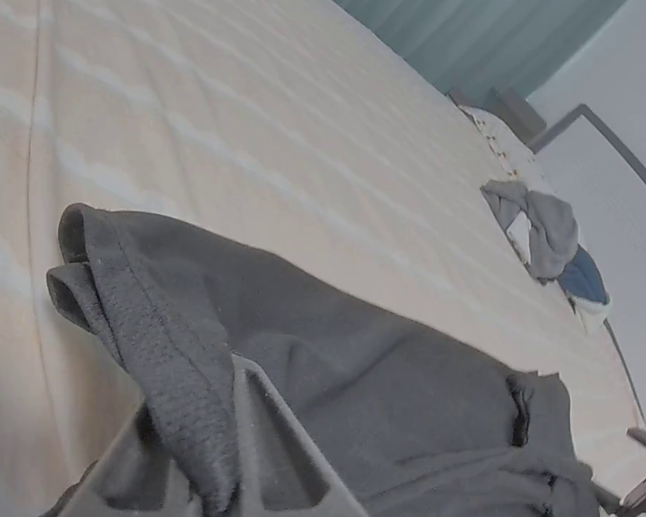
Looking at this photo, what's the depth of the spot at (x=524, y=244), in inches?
approximately 28.6 inches

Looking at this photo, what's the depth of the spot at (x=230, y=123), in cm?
approximately 25.9 centimetres

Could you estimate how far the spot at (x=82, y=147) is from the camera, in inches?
approximately 5.9 inches

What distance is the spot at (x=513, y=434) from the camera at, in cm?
approximately 30.6 centimetres

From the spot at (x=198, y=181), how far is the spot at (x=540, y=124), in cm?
approximately 198.4 centimetres

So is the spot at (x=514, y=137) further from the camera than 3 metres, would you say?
no

